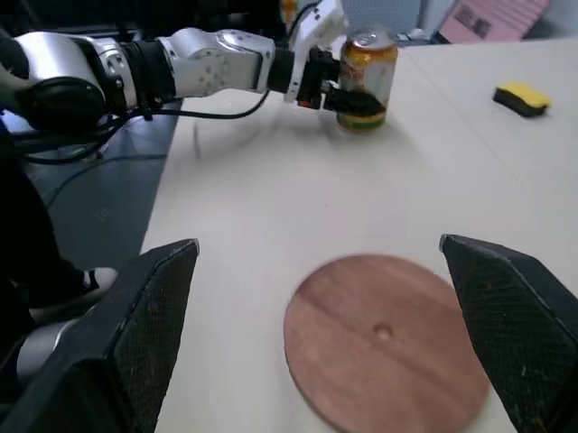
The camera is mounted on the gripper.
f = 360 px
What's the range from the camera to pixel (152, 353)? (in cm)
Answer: 7.0 centimetres
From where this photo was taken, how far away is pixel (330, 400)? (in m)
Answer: 0.225 metres
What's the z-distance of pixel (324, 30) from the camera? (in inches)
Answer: 14.6 inches
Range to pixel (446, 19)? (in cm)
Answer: 105.8 centimetres
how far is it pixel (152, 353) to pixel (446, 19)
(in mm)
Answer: 1275 millimetres
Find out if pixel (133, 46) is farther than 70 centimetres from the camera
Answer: no
